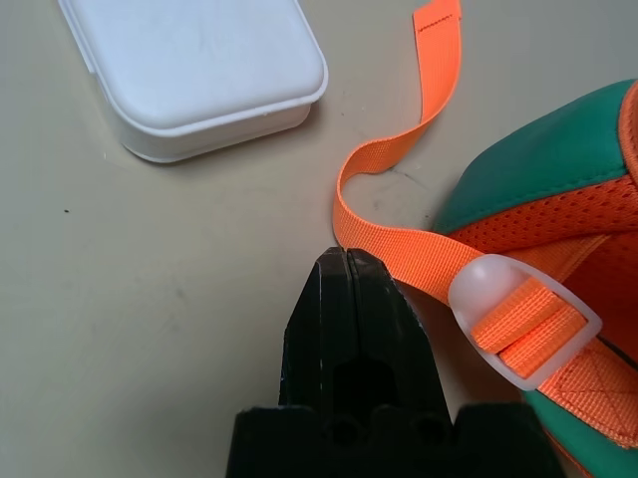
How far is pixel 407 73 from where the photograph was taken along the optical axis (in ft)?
0.702

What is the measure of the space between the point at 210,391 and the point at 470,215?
0.118 meters

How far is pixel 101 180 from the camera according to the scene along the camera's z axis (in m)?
0.142

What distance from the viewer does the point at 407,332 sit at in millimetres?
86

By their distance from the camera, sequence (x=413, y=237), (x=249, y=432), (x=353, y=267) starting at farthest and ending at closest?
(x=413, y=237) → (x=353, y=267) → (x=249, y=432)

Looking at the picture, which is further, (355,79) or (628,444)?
(355,79)

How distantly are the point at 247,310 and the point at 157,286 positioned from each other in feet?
0.114

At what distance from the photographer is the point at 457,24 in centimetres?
21.8

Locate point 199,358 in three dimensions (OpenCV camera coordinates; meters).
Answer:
(-0.042, 0.044, 0.143)

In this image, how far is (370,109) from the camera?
19.9 centimetres

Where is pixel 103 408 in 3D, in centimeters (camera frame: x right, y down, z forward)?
(-6.9, 5.6, 12.7)

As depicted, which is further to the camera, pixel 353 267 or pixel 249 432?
pixel 353 267

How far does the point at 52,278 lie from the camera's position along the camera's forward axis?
130 millimetres

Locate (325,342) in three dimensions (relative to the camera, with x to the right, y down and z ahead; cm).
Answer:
(0.3, 2.2, 8.4)

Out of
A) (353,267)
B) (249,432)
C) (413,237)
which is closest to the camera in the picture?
(249,432)

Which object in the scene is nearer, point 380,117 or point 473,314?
point 473,314

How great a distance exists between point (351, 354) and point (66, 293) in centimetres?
10.4

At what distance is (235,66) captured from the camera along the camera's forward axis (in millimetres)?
149

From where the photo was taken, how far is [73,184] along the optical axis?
0.453 feet

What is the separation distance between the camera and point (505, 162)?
0.149m

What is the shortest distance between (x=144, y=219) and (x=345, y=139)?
9.9 centimetres

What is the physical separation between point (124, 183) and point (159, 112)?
1.21 inches

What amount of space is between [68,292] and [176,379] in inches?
1.87
